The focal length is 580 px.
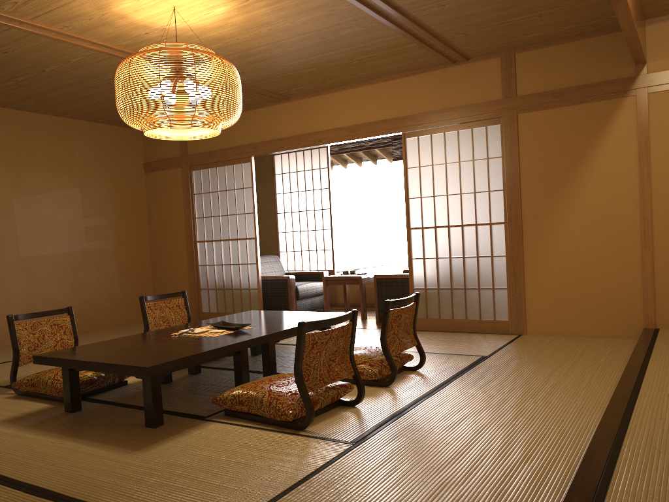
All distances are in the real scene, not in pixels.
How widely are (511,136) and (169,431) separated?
12.3ft

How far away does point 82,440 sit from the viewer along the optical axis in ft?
9.57

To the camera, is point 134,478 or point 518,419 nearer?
point 134,478

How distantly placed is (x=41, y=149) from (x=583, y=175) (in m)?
5.56

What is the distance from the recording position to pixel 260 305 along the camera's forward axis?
673 centimetres

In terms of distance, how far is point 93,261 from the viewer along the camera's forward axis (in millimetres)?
6922

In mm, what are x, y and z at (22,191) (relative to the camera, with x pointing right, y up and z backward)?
(-3344, 765, -6209)

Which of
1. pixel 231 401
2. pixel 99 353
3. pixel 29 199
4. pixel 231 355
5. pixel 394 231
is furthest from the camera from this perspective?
pixel 394 231

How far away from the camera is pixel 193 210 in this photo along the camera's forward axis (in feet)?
23.6

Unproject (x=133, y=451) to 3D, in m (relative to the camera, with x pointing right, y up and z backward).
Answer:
(-0.94, -0.88, -2.70)

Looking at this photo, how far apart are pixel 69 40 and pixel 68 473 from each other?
316 cm

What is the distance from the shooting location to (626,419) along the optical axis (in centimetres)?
250

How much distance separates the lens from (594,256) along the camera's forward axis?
4798 millimetres

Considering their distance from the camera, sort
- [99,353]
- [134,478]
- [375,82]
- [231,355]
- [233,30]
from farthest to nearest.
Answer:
[375,82] > [233,30] > [231,355] > [99,353] > [134,478]

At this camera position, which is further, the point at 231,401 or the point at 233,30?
the point at 233,30

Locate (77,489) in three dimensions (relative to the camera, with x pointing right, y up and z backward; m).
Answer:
(-1.03, -0.91, -2.31)

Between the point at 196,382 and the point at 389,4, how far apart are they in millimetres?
2893

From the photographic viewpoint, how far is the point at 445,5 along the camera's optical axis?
3986mm

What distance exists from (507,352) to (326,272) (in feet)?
11.5

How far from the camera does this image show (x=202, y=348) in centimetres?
331

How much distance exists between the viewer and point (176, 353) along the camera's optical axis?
320 cm

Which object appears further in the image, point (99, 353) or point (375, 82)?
point (375, 82)

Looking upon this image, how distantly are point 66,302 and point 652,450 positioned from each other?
6159 millimetres
